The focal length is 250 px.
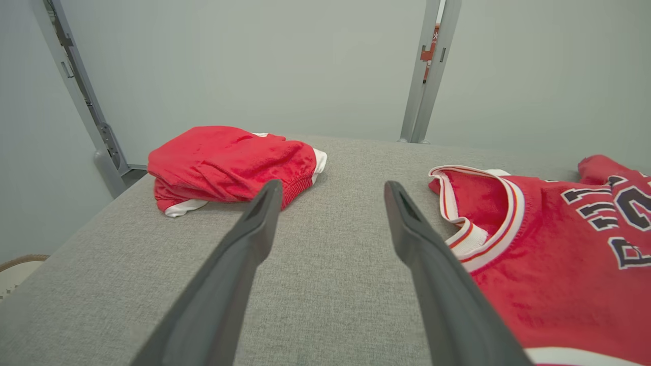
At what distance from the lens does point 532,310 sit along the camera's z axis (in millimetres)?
178

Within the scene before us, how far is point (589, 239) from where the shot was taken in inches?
7.79

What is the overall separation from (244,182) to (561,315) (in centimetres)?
28.5

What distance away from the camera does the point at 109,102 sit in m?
0.763

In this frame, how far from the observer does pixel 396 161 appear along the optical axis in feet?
1.226

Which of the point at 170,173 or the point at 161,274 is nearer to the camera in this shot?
the point at 161,274

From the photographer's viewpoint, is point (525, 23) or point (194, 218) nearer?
point (194, 218)

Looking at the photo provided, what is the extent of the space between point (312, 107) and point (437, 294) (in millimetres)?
710

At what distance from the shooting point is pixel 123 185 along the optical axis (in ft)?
2.241

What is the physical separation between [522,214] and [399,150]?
0.218m

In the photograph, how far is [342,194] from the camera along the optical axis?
29.7 cm

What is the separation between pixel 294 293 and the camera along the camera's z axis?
19.8cm

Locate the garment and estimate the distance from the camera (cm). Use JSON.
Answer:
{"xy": [559, 254], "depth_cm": 20.7}

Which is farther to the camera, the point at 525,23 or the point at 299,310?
the point at 525,23

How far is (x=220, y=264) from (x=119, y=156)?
3.421 ft

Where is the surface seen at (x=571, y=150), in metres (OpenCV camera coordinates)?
(0.759, -0.078, 0.734)

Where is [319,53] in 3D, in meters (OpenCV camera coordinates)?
(-0.015, -0.323, 0.652)

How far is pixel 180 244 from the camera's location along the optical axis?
23.7 centimetres
